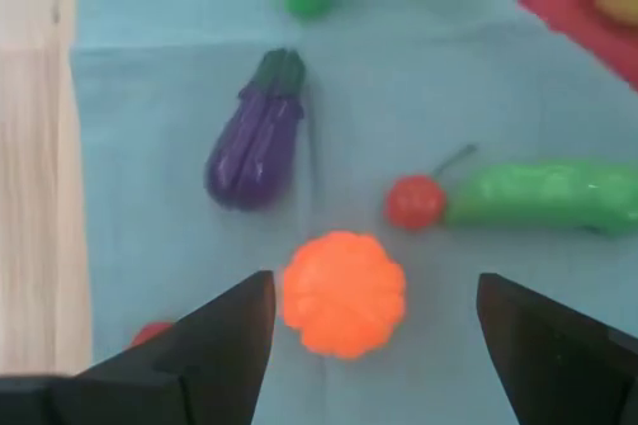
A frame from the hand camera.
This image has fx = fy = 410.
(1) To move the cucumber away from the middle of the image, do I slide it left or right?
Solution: right
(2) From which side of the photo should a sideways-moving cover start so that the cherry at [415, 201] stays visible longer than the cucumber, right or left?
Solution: right
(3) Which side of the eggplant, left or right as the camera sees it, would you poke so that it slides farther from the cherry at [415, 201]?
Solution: right
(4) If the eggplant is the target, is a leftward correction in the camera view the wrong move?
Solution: no
